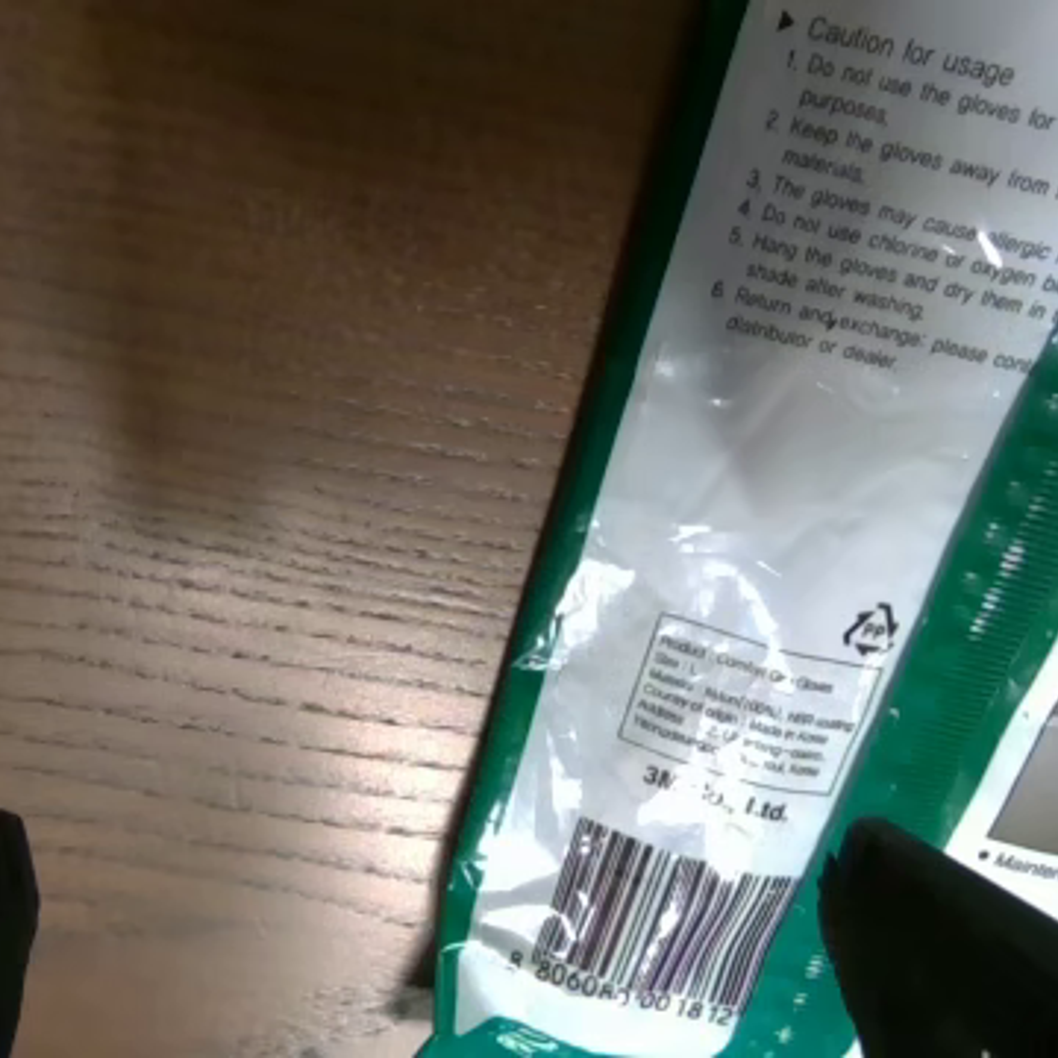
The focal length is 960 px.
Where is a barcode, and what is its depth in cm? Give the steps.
Position in the image: (662, 927)
Edges: (557, 891), (765, 951)
Size in pixels = √((765 - 557)² + (951 - 891)²) = 216 px
Physical size ≈ 3.5 cm
Depth = focal length × physical size / size in pixels = 960 × 3.5 / 216 = 15.6 cm
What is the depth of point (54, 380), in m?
0.135
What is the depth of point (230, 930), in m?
0.169
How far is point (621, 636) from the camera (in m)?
0.140
